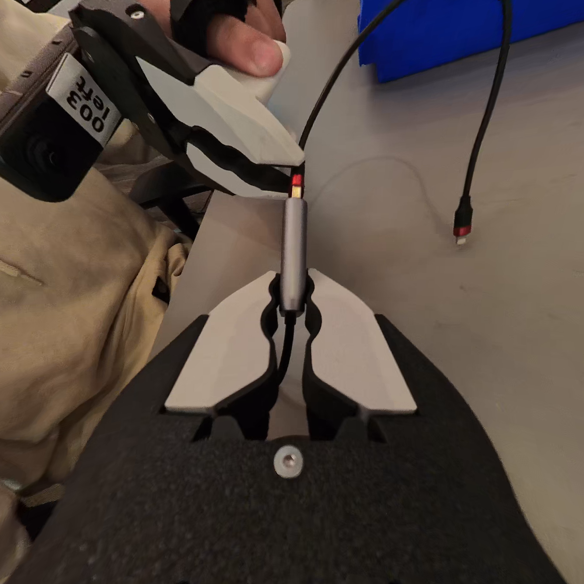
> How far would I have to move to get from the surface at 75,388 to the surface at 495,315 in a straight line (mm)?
424 mm
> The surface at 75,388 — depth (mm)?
292 mm
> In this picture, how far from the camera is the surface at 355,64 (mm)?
333 mm
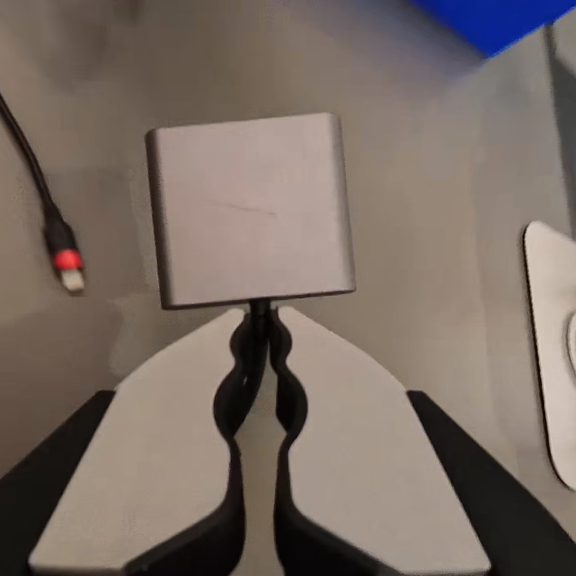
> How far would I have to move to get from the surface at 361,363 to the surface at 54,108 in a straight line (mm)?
184 mm
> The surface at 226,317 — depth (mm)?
118 mm
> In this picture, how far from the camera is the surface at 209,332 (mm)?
111 mm
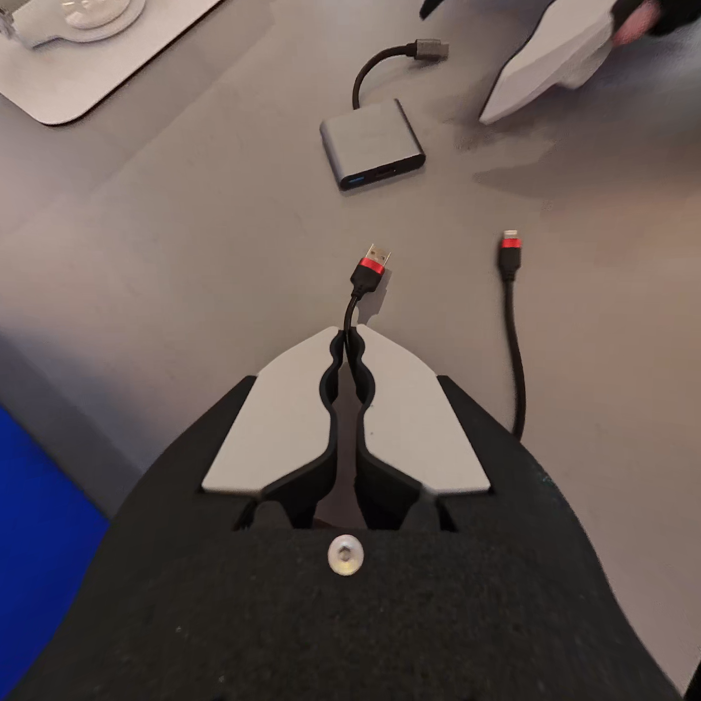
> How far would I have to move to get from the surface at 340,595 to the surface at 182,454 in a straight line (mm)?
48 mm
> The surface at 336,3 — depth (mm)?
249 mm
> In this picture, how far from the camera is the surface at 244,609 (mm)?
43 mm
